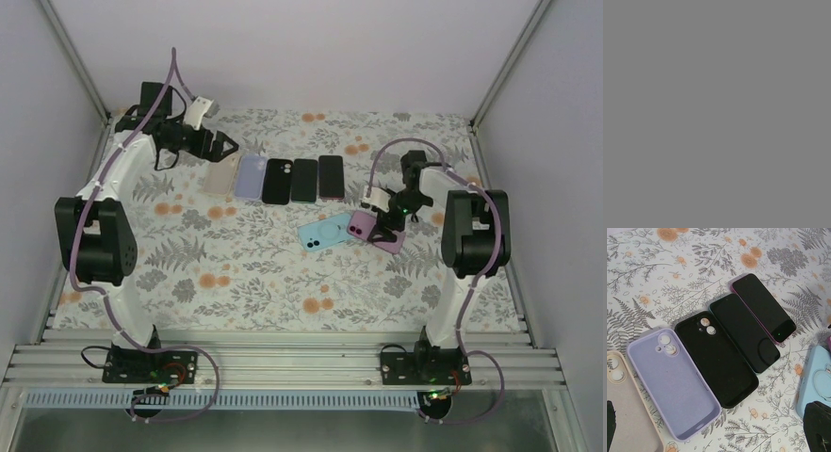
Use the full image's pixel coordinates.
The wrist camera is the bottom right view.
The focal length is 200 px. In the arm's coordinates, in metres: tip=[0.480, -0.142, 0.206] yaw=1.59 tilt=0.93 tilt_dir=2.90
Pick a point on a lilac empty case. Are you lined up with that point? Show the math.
Lilac empty case: pixel (671, 382)
Going straight down, the gripper lands at: (662, 427)
Gap right in the picture ≈ 0.006 m
Gap up in the picture ≈ 0.059 m
Picture right, in the arm's axes = (cos(yaw), sin(yaw)) = (cos(1.59), sin(1.59)) = (-0.019, 1.000)
Picture up, in the arm's axes = (-sin(yaw), cos(yaw)) = (-1.000, -0.019)
Move = gap right × picture right + gap up × picture up = 0.006 × (-0.019, 1.000) + 0.059 × (-1.000, -0.019) = (-0.059, 0.005) m
Goal = tip + move = (0.480, -0.142) + (-0.059, 0.005) = (0.421, -0.137) m
Length of the move = √((-0.059)² + 0.005²) = 0.059 m
Lined up (within 0.02 m)? 0.059 ≥ 0.02, so no
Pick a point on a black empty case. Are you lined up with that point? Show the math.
Black empty case: pixel (717, 363)
Going straight down, the gripper lands at: (662, 427)
Gap right in the picture ≈ 0.076 m
Gap up in the picture ≈ 0.094 m
Picture right, in the arm's axes = (cos(yaw), sin(yaw)) = (cos(1.59), sin(1.59)) = (-0.019, 1.000)
Picture up, in the arm's axes = (-sin(yaw), cos(yaw)) = (-1.000, -0.019)
Move = gap right × picture right + gap up × picture up = 0.076 × (-0.019, 1.000) + 0.094 × (-1.000, -0.019) = (-0.095, 0.074) m
Goal = tip + move = (0.480, -0.142) + (-0.095, 0.074) = (0.385, -0.068) m
Length of the move = √((-0.095)² + 0.074²) = 0.120 m
Lined up (within 0.02 m)? 0.120 ≥ 0.02, so no
